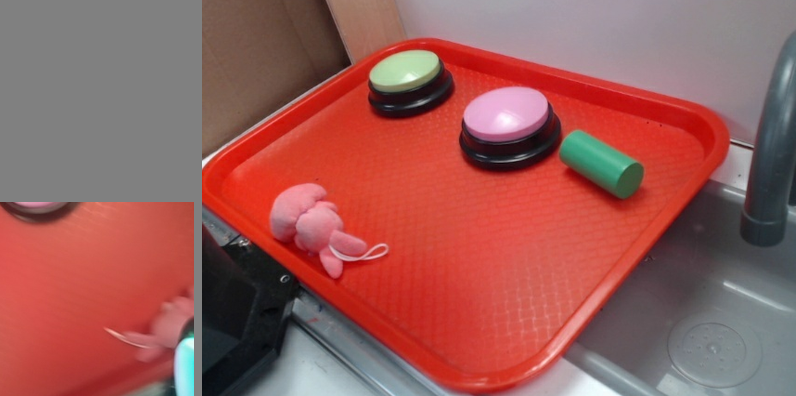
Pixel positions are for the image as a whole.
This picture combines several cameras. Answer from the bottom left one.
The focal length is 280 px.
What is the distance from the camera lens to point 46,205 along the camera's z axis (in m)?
0.207

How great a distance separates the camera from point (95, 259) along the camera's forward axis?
0.833ft

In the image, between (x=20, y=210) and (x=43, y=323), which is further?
(x=43, y=323)

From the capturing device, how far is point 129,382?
10.42 inches

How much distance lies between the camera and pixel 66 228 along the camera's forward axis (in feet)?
0.814

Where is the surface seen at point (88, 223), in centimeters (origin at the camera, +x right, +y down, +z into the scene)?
(-0.7, -6.7, 24.9)

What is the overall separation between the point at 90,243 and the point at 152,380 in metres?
0.134

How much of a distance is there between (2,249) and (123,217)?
0.371ft

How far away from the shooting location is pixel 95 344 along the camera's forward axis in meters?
0.265

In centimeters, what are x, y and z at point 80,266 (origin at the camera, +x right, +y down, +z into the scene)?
(-1.5, -2.9, 25.4)

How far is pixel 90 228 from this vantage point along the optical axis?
0.250 metres

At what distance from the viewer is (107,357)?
26.8 cm

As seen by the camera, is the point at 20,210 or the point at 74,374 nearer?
the point at 20,210

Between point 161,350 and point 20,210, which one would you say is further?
point 161,350

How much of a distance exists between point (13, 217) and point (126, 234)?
0.339 feet

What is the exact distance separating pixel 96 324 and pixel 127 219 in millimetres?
99

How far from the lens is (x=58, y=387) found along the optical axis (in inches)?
10.60

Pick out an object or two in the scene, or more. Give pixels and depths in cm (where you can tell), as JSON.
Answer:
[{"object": "red tray", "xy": [97, 266], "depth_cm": 25.5}, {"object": "pink plush toy", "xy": [187, 313]}]
